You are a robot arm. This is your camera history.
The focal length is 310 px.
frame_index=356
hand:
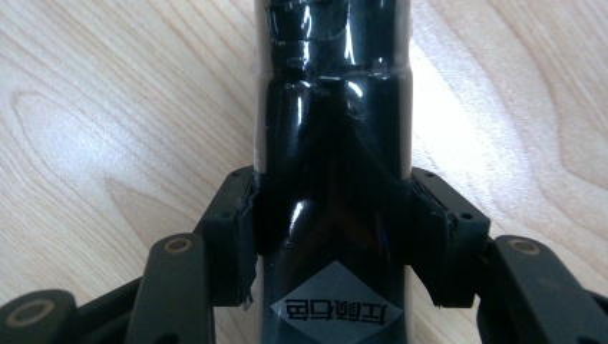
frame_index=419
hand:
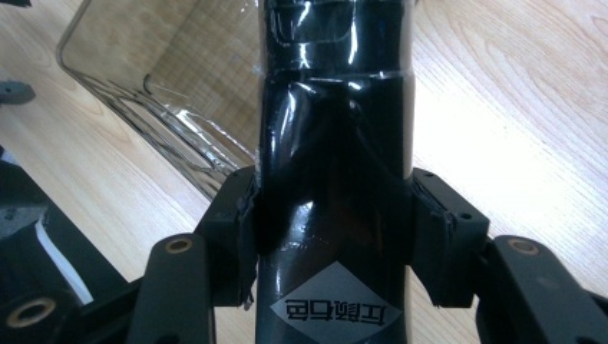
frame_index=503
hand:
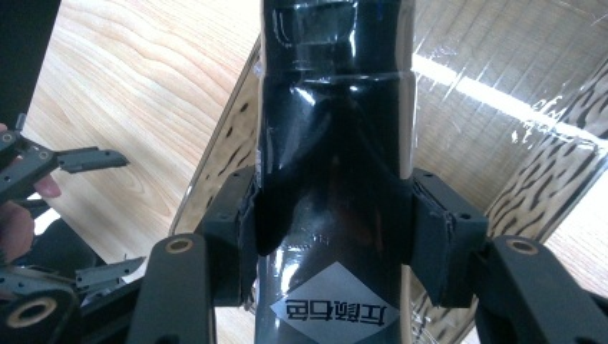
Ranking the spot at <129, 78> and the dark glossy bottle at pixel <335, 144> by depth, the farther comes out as the spot at <129, 78>.
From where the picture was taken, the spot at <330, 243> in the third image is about eight centimetres away.
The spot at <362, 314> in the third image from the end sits eight centimetres from the camera.
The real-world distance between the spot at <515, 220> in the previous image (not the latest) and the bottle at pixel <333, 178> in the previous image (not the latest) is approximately nineteen centimetres.
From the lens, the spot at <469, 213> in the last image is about seven centimetres away.
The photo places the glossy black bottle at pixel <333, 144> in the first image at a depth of seven centimetres.
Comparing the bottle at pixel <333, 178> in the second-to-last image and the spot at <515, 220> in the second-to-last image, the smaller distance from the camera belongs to the bottle at pixel <333, 178> in the second-to-last image.
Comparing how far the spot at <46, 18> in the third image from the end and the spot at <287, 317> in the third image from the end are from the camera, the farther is the spot at <46, 18> in the third image from the end.
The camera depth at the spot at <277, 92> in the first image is seven centimetres.
